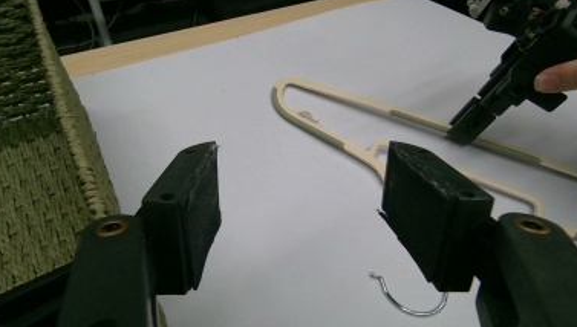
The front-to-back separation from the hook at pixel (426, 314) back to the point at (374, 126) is 13.8 cm.
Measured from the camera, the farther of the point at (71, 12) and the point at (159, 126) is the point at (71, 12).
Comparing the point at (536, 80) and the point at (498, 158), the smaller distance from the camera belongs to the point at (536, 80).
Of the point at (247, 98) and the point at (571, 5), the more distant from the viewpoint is the point at (247, 98).
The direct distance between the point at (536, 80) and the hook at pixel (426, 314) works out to 20.7 cm.
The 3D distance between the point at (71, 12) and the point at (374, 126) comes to 190.8 cm.
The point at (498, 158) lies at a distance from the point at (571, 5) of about 14.5 cm.
